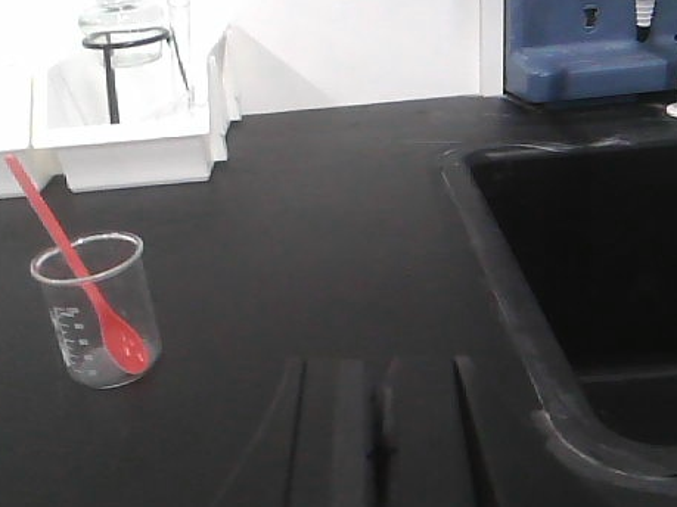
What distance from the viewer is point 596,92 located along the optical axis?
0.761m

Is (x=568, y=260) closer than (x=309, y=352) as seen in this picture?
No

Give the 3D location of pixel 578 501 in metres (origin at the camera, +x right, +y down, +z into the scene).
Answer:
(0.027, 0.028, 0.082)

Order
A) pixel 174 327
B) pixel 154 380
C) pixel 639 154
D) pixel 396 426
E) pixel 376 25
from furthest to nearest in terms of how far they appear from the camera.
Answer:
pixel 376 25, pixel 639 154, pixel 174 327, pixel 154 380, pixel 396 426

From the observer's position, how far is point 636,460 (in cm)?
33.0

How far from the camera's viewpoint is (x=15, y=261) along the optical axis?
57.3cm

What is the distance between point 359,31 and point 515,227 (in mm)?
308

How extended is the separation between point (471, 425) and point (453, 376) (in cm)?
1.4

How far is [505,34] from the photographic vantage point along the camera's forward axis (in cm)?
82.9

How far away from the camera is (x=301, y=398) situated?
0.107 m

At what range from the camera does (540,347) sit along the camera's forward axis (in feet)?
1.363

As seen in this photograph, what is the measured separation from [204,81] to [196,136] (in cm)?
5.5

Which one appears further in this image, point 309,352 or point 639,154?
point 639,154

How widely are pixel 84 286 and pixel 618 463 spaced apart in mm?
273

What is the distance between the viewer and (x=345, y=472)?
0.090 m

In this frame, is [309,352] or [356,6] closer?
[309,352]

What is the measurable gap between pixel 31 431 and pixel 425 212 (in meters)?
0.328

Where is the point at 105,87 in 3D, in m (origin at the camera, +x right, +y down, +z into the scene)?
(-0.226, -0.162, 0.721)

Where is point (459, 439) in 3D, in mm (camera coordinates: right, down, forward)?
(16, 25, 97)

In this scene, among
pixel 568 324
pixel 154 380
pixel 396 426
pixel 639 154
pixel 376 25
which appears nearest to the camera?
pixel 396 426

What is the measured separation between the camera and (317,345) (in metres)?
0.436

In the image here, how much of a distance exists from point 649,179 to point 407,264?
319 mm

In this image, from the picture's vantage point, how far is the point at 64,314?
0.392 m
